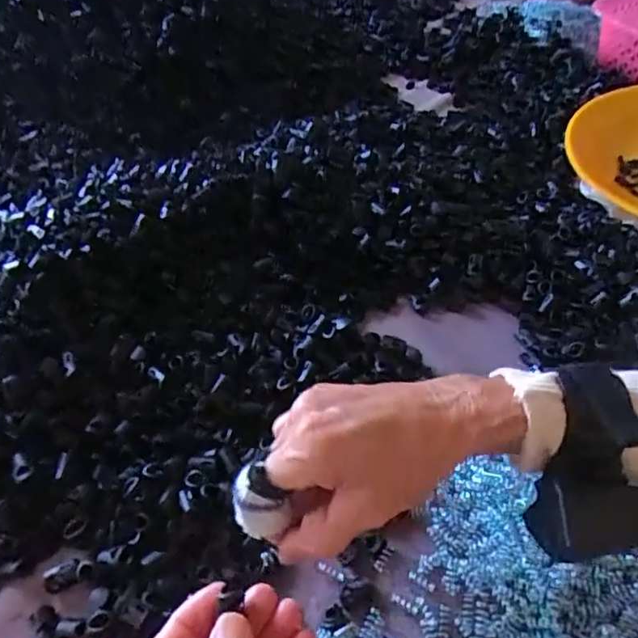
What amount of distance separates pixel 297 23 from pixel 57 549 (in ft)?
2.252

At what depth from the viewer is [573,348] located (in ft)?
1.400

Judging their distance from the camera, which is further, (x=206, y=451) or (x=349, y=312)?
(x=349, y=312)

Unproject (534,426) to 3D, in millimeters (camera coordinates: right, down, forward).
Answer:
(106, 52, 277)

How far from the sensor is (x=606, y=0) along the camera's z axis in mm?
690

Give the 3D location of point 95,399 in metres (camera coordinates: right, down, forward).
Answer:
(-0.148, 0.053, 0.403)

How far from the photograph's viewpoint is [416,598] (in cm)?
33.9

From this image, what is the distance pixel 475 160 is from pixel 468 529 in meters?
0.359

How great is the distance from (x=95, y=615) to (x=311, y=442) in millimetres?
177

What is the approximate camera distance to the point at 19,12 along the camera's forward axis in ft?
2.118

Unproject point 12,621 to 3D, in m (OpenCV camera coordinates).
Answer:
(-0.172, 0.171, 0.351)

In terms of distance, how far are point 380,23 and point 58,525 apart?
763mm

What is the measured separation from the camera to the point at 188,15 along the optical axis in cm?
67.6

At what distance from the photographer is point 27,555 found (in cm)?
36.7

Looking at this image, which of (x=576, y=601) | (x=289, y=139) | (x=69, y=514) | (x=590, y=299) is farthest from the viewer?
(x=289, y=139)

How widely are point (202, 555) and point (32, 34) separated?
22.88 inches

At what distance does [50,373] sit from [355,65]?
0.545 metres

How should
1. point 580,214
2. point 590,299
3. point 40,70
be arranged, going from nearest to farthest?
1. point 590,299
2. point 580,214
3. point 40,70

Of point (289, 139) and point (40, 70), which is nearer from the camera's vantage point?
point (289, 139)

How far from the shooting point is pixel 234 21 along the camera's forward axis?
69.7cm

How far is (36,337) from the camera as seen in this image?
409mm

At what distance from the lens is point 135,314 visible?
0.436 m
